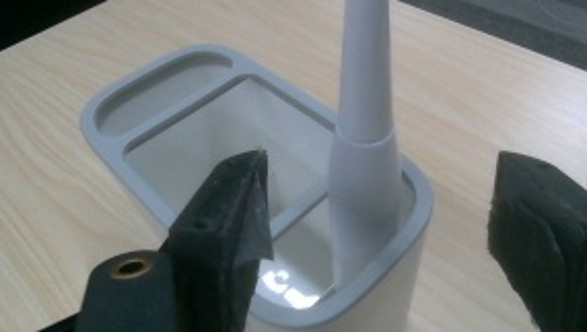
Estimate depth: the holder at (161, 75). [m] 0.217
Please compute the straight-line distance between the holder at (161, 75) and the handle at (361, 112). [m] 0.134
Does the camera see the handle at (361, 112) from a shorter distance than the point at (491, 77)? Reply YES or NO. YES.
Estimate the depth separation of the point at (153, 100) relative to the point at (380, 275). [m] 0.082
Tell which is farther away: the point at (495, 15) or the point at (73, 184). point at (495, 15)
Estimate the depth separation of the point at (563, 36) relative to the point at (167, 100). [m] 1.069
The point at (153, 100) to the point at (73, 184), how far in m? 0.149
